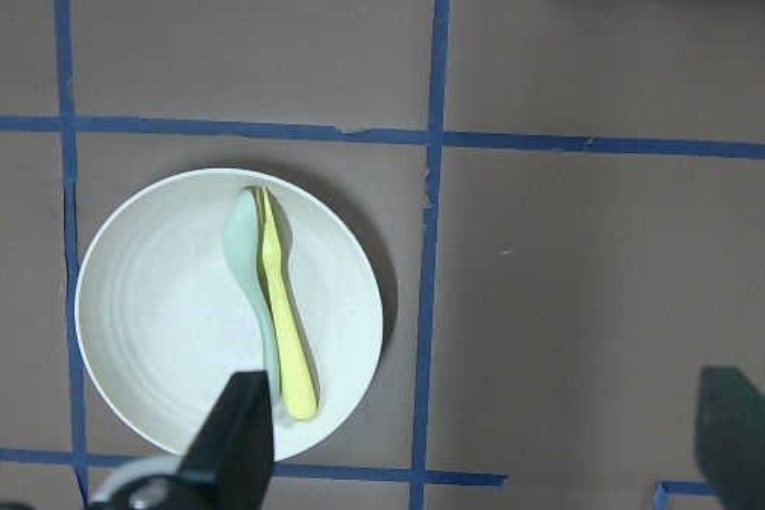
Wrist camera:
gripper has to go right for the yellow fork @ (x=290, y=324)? No.
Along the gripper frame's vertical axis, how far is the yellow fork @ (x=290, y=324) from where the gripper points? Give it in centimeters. Down 9.6 cm.
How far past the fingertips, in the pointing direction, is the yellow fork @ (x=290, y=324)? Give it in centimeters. Approx. 29.7 cm.
